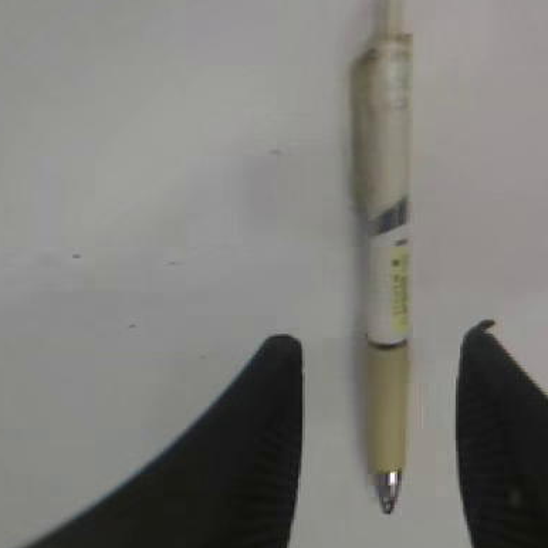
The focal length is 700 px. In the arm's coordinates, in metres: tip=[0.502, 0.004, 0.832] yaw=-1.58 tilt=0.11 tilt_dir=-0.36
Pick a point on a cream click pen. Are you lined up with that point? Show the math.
Cream click pen: at (389, 266)
Spot straight below the gripper: (368, 255)
Error right in the image: about 0.006 m
Error up in the image: about -0.004 m
Image right, in the arm's axes = (cos(yaw), sin(yaw)) = (cos(-1.58), sin(-1.58)) = (-0.009, -1.000)
Image up, in the arm's axes = (-sin(yaw), cos(yaw)) = (1.000, -0.009)
Move = error right * image right + error up * image up = 0.006 * (-0.009, -1.000) + (-0.004) * (1.000, -0.009) = (-0.004, -0.006) m
Target = tip + move = (0.502, 0.004) + (-0.004, -0.006) = (0.498, -0.002) m
Length of the move = sqrt((-0.004)^2 + (-0.006)^2) = 0.007 m
Lined up (within 0.02 m)? 0.007 < 0.02, so yes
